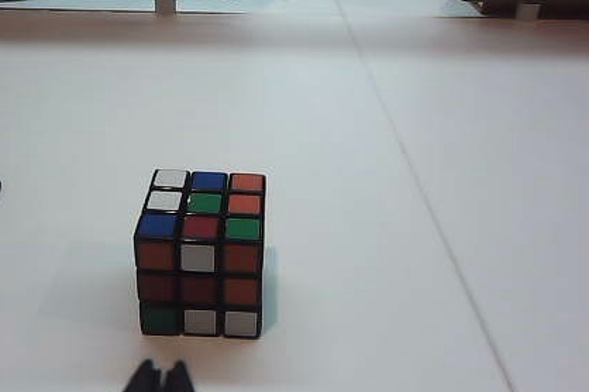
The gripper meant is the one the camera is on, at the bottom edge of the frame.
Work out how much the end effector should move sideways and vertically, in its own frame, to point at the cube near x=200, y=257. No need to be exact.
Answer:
1 cm left; 11 cm down.
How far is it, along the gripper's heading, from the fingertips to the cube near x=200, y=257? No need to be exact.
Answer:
15 cm.
